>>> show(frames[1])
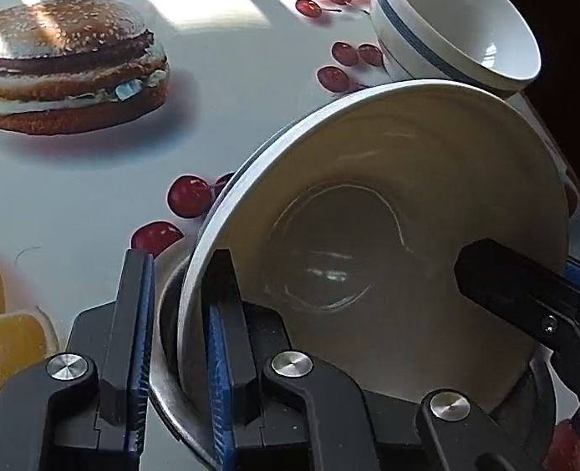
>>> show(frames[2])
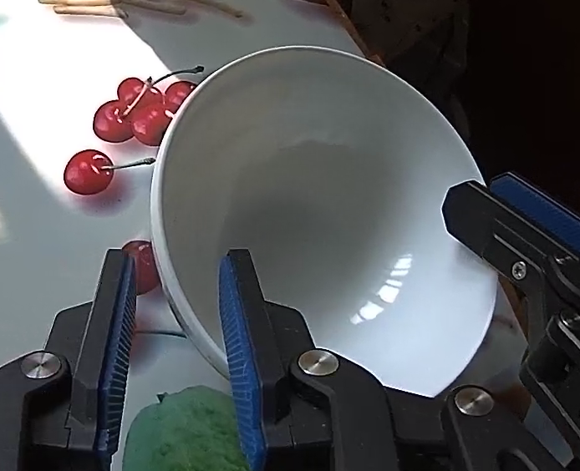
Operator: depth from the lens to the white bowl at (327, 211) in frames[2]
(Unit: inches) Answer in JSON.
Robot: {"value_in": 6.3}
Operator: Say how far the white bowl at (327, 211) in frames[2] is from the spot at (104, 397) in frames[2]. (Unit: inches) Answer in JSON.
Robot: {"value_in": 4.0}
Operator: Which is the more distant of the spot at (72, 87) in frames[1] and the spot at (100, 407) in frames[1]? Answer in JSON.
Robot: {"value": "spot at (72, 87) in frames[1]"}
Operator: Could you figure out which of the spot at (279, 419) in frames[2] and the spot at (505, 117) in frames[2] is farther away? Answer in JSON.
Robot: {"value": "spot at (505, 117) in frames[2]"}
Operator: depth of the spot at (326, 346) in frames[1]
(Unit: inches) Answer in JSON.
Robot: {"value_in": 6.4}
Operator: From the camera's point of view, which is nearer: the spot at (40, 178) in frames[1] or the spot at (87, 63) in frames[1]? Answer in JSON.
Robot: {"value": "spot at (40, 178) in frames[1]"}
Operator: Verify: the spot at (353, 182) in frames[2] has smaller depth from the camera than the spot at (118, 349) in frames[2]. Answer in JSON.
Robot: {"value": false}
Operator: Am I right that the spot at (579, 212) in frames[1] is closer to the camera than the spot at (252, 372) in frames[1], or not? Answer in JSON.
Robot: {"value": false}
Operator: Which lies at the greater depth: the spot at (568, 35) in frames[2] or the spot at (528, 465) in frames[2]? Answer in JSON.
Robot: {"value": "spot at (568, 35) in frames[2]"}
